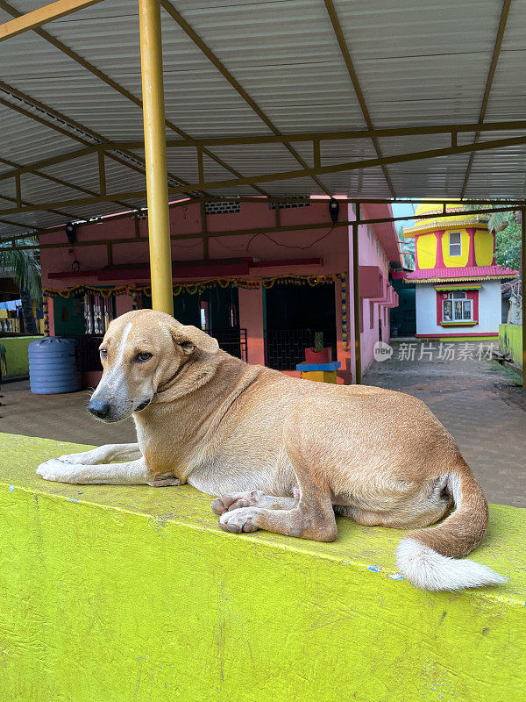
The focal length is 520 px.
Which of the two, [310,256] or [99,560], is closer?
[99,560]

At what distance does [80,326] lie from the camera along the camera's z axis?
13188 millimetres

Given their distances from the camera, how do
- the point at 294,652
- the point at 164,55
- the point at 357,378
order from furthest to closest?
the point at 357,378
the point at 164,55
the point at 294,652

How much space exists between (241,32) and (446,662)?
4631 millimetres

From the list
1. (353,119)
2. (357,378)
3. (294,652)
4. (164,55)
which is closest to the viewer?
(294,652)

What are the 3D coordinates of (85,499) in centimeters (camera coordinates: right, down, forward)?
(-62, 52, 181)

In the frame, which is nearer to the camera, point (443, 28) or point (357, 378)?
point (443, 28)

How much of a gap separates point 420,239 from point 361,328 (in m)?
16.4

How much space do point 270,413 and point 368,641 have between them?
2.70ft

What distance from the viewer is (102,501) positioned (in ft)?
5.91

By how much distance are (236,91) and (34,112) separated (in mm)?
2647

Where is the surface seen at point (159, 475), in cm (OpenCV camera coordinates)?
(-41, 49, 203)

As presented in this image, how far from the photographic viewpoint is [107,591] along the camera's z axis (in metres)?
1.73

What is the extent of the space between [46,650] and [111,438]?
538 cm

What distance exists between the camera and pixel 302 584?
1.37 meters

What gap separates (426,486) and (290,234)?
32.5ft

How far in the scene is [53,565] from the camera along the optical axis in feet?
6.12

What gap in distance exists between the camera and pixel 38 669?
1.98 m

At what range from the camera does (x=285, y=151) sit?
7.40 metres

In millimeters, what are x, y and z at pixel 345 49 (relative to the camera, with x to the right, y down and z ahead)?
(708, -2573, 4418)

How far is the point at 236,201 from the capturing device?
10.8 m

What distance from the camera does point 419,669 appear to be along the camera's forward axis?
1.20m

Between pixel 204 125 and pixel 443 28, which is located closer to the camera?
pixel 443 28
